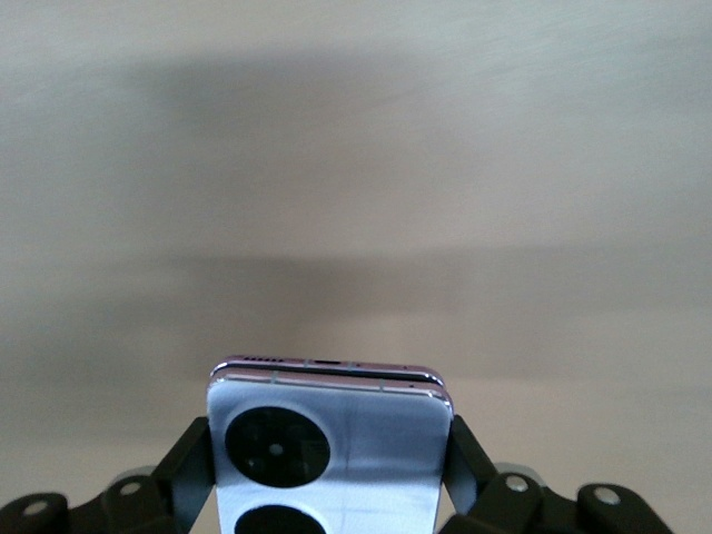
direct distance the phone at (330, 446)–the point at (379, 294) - 13.2 centimetres
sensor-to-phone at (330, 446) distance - 13.1 centimetres
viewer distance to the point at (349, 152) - 22.1 centimetres
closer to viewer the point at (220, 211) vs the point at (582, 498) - the point at (582, 498)
